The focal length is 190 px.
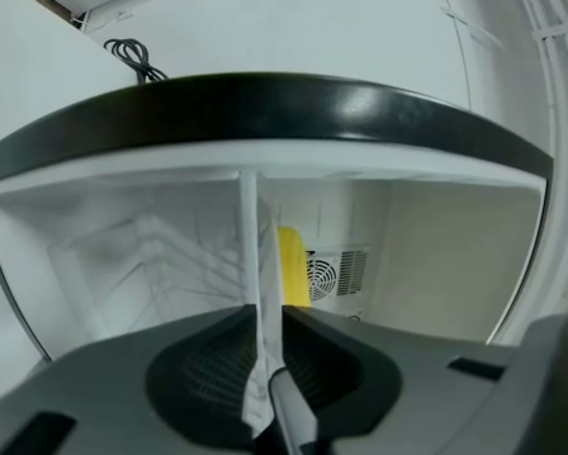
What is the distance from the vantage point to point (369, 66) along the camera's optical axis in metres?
0.296

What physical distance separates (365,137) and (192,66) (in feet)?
1.288

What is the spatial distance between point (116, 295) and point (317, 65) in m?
0.483

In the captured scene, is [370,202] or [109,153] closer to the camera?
[109,153]

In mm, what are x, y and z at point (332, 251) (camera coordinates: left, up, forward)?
(-79, -39, 305)

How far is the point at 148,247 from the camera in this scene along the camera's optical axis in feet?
0.804

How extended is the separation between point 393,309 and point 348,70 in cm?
45.4

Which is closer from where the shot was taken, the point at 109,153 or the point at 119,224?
the point at 109,153

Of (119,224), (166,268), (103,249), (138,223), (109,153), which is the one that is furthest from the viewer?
(166,268)

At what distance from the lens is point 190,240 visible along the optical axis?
271 mm

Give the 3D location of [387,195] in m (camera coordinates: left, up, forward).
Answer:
(-0.166, 0.049, 0.285)

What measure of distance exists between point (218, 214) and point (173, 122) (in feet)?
0.747

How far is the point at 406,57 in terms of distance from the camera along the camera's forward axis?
29.2cm

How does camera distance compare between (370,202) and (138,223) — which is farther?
(370,202)

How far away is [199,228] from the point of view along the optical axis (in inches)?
10.53

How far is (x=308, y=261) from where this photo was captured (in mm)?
304

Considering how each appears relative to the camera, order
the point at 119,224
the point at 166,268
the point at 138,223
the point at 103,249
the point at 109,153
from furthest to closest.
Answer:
the point at 166,268 > the point at 138,223 > the point at 119,224 > the point at 103,249 > the point at 109,153

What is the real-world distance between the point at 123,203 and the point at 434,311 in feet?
1.377

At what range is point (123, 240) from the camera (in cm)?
19.1

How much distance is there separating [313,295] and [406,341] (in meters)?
0.282

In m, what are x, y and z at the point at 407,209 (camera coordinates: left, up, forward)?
(-0.183, 0.024, 0.257)

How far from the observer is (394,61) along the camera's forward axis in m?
0.293

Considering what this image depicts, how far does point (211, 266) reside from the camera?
11.37 inches
